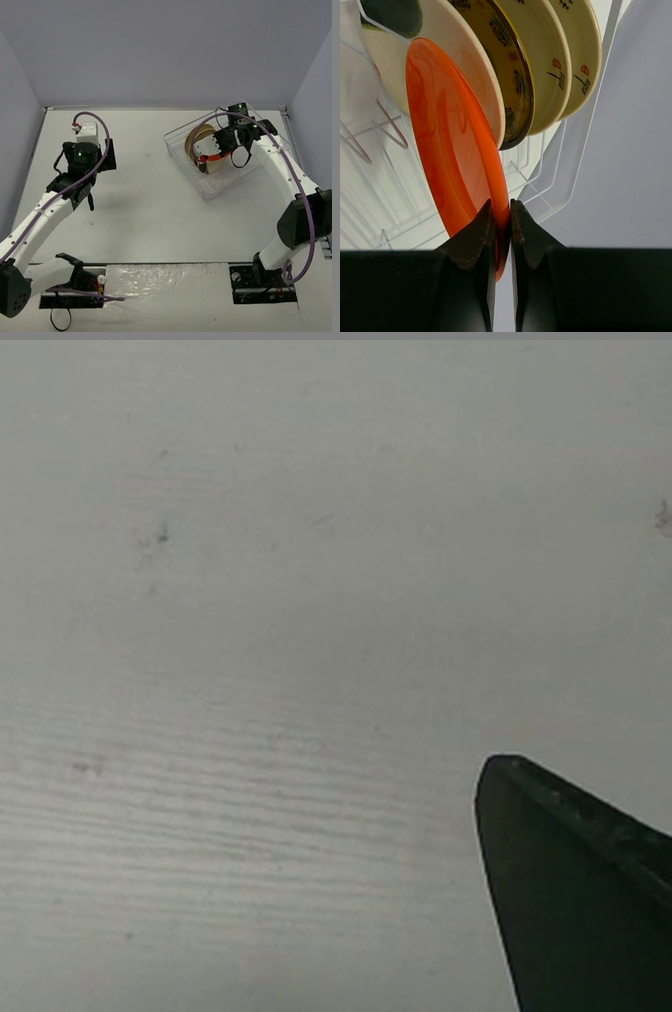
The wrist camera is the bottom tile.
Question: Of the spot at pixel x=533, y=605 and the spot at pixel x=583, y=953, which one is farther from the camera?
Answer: the spot at pixel x=533, y=605

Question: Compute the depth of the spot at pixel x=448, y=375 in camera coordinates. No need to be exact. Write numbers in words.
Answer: thirty-nine centimetres

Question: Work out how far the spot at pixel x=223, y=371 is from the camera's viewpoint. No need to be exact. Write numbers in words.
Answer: thirty-eight centimetres

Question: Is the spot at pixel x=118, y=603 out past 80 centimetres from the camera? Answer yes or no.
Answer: no

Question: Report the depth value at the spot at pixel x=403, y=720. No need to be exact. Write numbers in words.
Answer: thirty-five centimetres

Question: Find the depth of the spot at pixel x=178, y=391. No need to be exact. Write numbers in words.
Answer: thirty-seven centimetres

